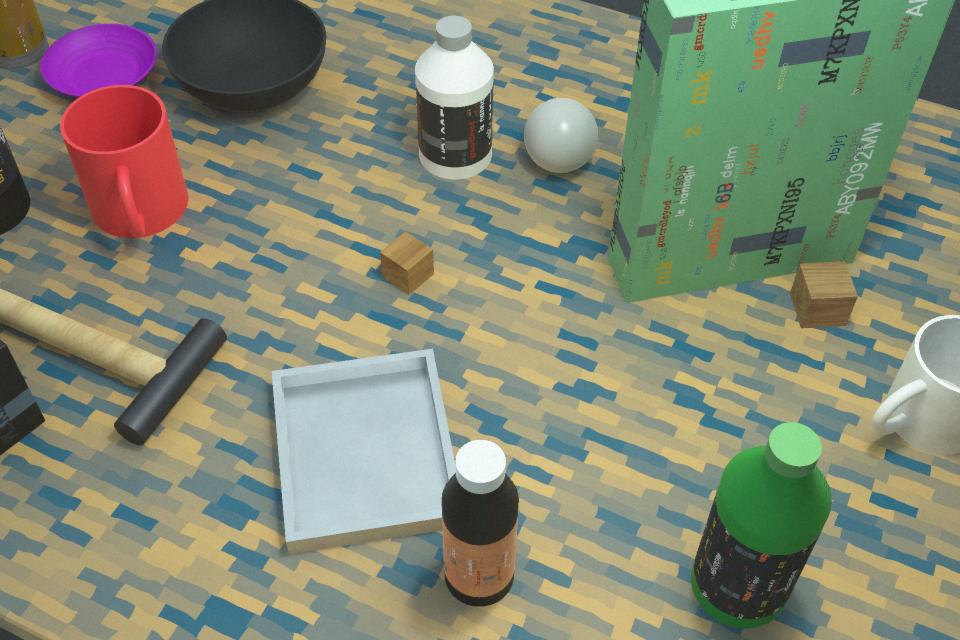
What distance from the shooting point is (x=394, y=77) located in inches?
44.93

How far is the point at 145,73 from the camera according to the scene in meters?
1.109

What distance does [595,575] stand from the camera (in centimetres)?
80.7

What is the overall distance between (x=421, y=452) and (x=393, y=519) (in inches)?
2.72

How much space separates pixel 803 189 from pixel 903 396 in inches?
7.12

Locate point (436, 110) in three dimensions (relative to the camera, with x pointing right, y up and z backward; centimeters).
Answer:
(-3.7, 18.0, -99.3)

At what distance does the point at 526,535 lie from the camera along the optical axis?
82.6cm

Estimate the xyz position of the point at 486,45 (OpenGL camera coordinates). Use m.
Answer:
(0.007, 0.279, -1.174)

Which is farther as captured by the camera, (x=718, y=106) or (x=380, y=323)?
(x=380, y=323)

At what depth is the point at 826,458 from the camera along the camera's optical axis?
34.18 inches

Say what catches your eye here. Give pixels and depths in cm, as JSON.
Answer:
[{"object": "mug", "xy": [129, 171], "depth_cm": 94.6}]

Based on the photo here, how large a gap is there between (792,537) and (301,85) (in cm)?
62.9

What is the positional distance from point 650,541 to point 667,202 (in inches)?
9.97

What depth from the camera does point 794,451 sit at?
2.172ft

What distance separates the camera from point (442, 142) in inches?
40.13

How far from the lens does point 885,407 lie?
2.715ft

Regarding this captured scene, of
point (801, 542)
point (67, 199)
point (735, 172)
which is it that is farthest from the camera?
point (67, 199)

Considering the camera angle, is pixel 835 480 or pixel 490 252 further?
pixel 490 252
